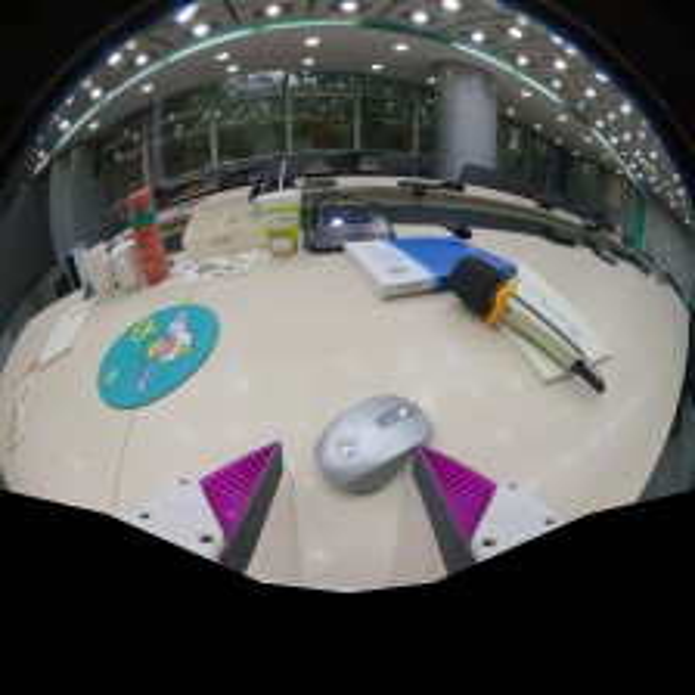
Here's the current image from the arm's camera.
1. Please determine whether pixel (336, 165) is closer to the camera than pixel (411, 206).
No
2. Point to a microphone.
(560, 336)
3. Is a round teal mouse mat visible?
Yes
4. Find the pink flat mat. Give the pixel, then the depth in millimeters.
I can't answer that: there isn't a pink flat mat in the photo.
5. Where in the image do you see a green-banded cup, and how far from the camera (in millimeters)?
(280, 224), 464 mm
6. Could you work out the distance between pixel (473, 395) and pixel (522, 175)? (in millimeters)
7098 mm
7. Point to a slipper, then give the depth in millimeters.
This image doesn't seem to have a slipper in it.
